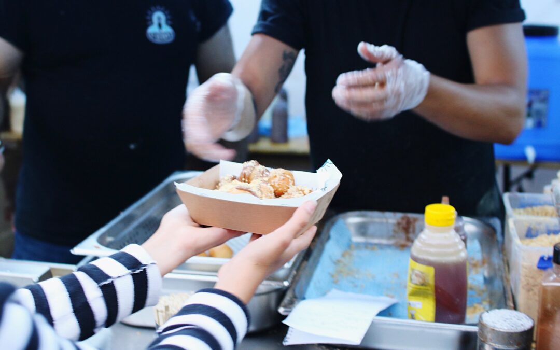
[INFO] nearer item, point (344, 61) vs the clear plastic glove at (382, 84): the clear plastic glove at (382, 84)
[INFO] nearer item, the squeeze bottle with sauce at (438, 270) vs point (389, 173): the squeeze bottle with sauce at (438, 270)
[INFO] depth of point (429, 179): 168 cm
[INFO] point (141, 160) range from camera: 190 cm
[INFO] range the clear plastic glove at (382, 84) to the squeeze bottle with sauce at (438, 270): 32 cm
